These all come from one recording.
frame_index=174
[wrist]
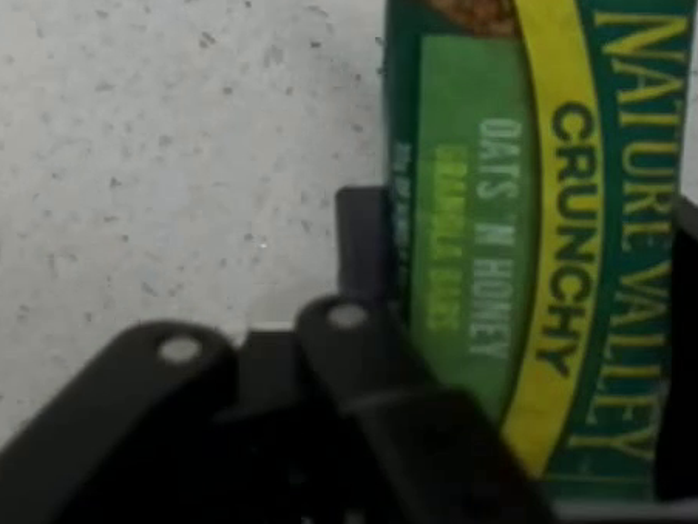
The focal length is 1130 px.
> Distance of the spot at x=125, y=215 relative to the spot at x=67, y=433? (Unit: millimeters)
About 151mm.
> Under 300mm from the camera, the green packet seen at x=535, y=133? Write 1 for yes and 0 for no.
1
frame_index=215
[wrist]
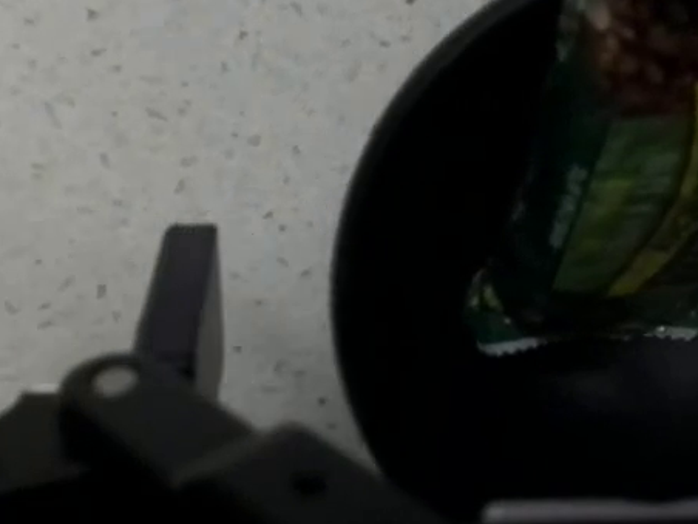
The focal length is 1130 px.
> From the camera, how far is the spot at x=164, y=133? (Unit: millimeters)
About 245mm.
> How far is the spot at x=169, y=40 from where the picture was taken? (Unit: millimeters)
About 238mm.
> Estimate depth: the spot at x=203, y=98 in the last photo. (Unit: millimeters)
About 243mm.
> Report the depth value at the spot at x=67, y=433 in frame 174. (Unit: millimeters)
About 106mm.
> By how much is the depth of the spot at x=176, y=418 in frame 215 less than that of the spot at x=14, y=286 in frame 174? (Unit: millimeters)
150mm.
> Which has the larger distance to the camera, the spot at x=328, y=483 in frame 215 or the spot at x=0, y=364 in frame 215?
The spot at x=0, y=364 in frame 215.
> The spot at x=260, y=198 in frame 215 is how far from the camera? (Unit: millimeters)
About 250mm.
